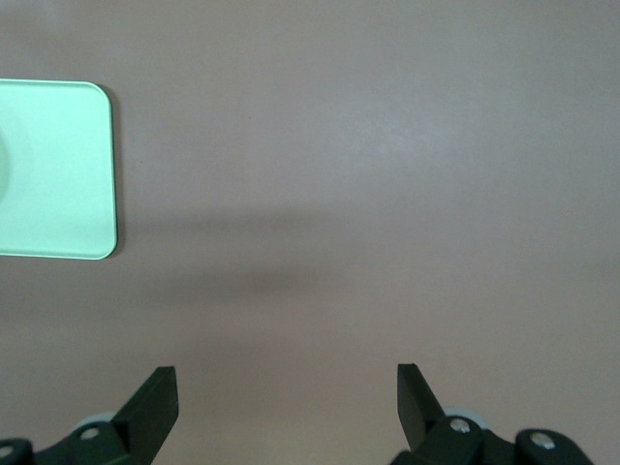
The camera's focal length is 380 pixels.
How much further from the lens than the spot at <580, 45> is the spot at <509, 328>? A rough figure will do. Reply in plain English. The range offset of the spot at <509, 328> beyond the spot at <580, 45> is 8cm.
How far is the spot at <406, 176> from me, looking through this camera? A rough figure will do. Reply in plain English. The picture puts the spot at <406, 176> at a depth of 55cm.
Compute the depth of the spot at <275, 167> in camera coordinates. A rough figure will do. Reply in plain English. From the viewpoint of this photo, the spot at <275, 167> is 56cm away.
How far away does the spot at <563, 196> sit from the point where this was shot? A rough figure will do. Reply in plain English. The range from the camera to the spot at <563, 196> is 54cm.
